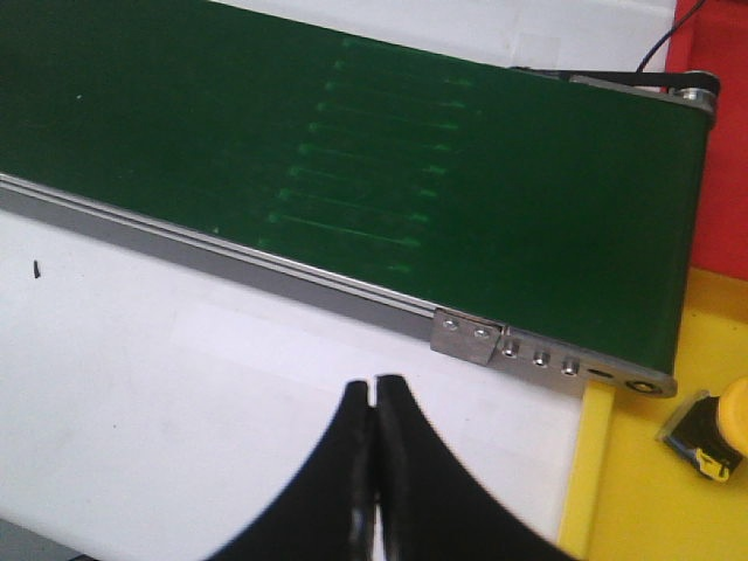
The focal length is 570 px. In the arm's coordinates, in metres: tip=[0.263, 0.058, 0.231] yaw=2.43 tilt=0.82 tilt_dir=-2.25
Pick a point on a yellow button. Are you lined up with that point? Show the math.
Yellow button: pixel (733, 400)
Going straight down, the gripper lands at: (398, 492)
Error right in the picture: about 0.144 m
Error up in the picture: about 0.033 m
Picture right, in the arm's axes = (cos(yaw), sin(yaw)) = (cos(2.43), sin(2.43)) = (-0.757, 0.653)
Picture up, in the arm's axes = (-sin(yaw), cos(yaw)) = (-0.653, -0.757)
Move = error right * picture right + error up * picture up = 0.144 * (-0.757, 0.653) + 0.033 * (-0.653, -0.757) = (-0.131, 0.069) m
Target = tip + move = (0.263, 0.058) + (-0.131, 0.069) = (0.132, 0.127) m
Distance to move = sqrt((-0.131)^2 + 0.069^2) = 0.148 m
Lined up (within 0.02 m)? 0.148 >= 0.02, so no
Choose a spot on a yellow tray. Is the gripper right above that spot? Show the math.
Yellow tray: pixel (639, 505)
Going straight down, the gripper lands at: (398, 492)
Error right in the picture: about 0.125 m
Error up in the picture: about -0.004 m
Picture right, in the arm's axes = (cos(yaw), sin(yaw)) = (cos(2.43), sin(2.43)) = (-0.757, 0.653)
Picture up, in the arm's axes = (-sin(yaw), cos(yaw)) = (-0.653, -0.757)
Move = error right * picture right + error up * picture up = 0.125 * (-0.757, 0.653) + (-0.004) * (-0.653, -0.757) = (-0.092, 0.085) m
Target = tip + move = (0.263, 0.058) + (-0.092, 0.085) = (0.171, 0.143) m
Distance to move = sqrt((-0.092)^2 + 0.085^2) = 0.125 m
Lined up (within 0.02 m)? 0.125 >= 0.02, so no
